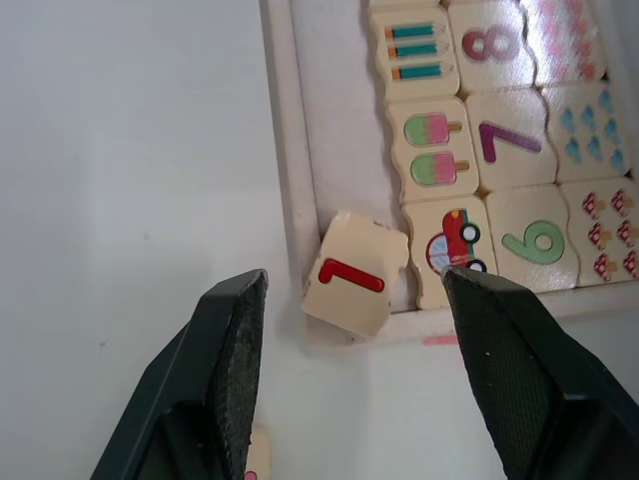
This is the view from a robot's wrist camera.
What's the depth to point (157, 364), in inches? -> 2.5 in
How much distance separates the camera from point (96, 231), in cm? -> 13.1 cm
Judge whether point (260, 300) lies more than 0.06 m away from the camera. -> Yes
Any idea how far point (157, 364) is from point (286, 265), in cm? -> 7.1 cm
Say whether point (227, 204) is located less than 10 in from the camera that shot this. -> Yes
